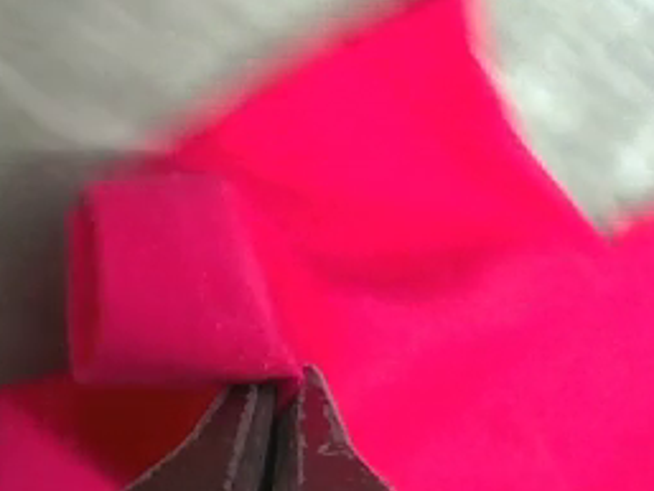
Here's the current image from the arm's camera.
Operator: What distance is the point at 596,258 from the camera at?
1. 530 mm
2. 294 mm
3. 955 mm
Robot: 2.
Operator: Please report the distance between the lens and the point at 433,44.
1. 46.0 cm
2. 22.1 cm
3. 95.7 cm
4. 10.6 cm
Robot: 2.
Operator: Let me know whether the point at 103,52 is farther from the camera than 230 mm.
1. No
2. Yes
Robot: 1.
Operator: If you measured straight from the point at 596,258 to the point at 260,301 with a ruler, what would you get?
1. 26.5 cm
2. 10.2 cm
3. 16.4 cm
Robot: 3.
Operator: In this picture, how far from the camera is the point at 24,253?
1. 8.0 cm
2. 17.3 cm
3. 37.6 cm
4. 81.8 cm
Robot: 2.
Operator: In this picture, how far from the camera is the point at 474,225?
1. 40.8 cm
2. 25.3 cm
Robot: 2.
